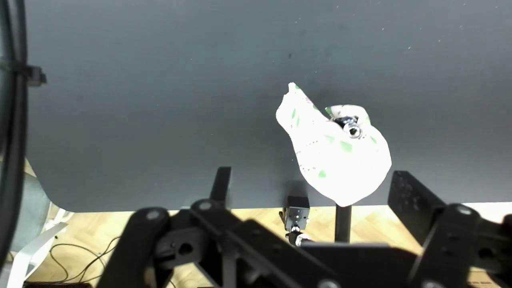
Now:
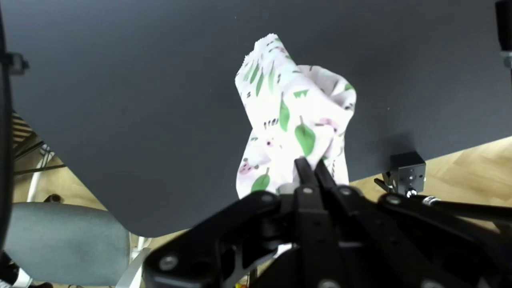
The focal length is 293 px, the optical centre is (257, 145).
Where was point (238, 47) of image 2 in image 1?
[188, 80]
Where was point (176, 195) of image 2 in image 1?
[105, 180]
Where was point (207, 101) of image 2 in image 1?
[153, 112]
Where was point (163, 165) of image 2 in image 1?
[100, 151]
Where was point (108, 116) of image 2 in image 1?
[64, 98]
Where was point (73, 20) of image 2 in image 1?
[60, 17]
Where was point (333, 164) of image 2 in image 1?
moved
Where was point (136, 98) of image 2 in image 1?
[93, 92]
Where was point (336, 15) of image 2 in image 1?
[266, 82]
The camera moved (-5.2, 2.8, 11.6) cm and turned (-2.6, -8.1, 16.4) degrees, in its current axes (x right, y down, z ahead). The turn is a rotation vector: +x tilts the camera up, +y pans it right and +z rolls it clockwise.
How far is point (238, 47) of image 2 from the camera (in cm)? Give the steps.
Match in image 1: (188, 80)
Lens distortion: small
Without the rotation = (188, 80) rotated by (2.6, 8.1, -16.4) degrees = (213, 84)
Disparity in y = 84 - 47 = 37 px
Pixels from centre = 84 - 145 = -61 px
Depth = (focal length × move down - pixels from centre × move ahead) / disparity = (293 × 2.8 - (-61) × 11.6) / 37 = (820.4 - (-707.6)) / 37 = 1528 / 37 = 41.3 cm
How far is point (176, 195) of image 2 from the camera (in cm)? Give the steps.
Match in image 1: (105, 180)
Lens distortion: small
Without the rotation = (105, 180) rotated by (2.6, 8.1, -16.4) degrees = (167, 198)
Disparity in x = 167 - 176 = -9 px, too small to triangulate
Depth ≈ 56.4 cm
